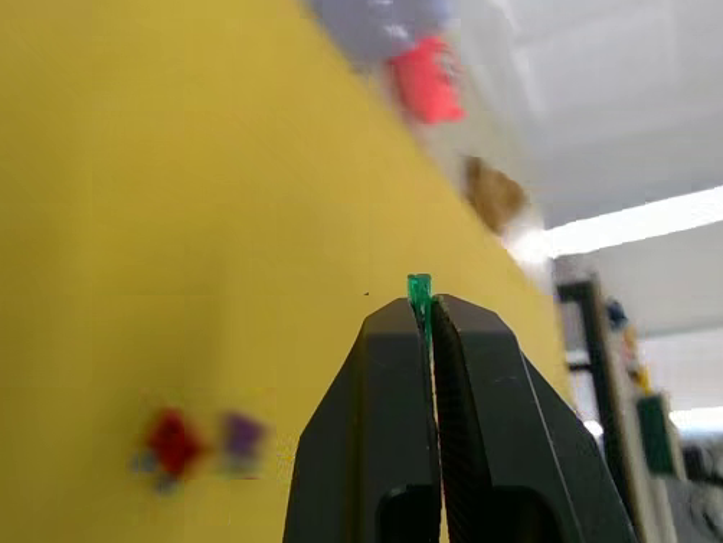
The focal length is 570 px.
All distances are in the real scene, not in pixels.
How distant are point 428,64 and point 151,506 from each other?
0.392m

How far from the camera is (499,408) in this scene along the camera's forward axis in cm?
6.5

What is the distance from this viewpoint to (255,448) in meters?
0.212

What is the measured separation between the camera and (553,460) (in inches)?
2.36

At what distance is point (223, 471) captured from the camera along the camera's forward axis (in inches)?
7.71

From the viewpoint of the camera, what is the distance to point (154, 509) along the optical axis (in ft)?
0.555

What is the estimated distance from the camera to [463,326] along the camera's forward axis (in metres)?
0.078

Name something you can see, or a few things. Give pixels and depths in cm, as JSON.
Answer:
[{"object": "green fuse", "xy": [418, 288], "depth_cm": 10.1}]

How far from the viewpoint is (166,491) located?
6.86 inches

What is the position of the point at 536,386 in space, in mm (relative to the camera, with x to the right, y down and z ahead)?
(22, 14, 70)

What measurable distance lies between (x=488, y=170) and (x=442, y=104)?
16.5 centimetres

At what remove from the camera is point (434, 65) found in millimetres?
457

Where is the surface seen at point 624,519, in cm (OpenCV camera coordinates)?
(2.7, 2.5, 5.7)
